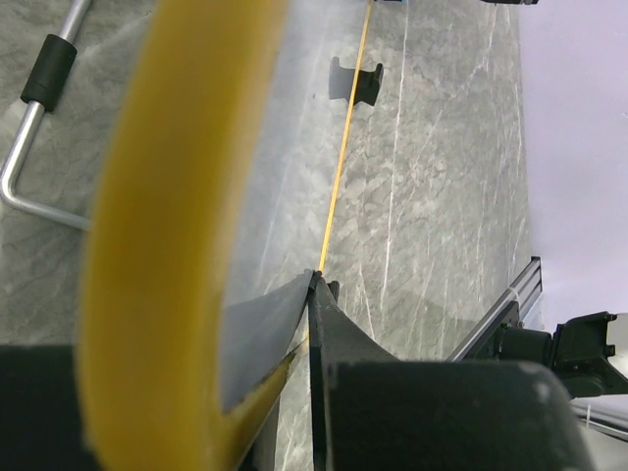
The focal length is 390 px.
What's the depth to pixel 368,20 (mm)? It's 298 millimetres away.
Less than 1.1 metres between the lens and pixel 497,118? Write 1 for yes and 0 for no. 1
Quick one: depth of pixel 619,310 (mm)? I'd say 672 millimetres.
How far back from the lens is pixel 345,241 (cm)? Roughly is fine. 28 centimetres, roughly.
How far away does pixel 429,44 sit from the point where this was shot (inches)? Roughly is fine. It's about 15 inches away.
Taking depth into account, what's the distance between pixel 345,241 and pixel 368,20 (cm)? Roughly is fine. I get 17 centimetres.
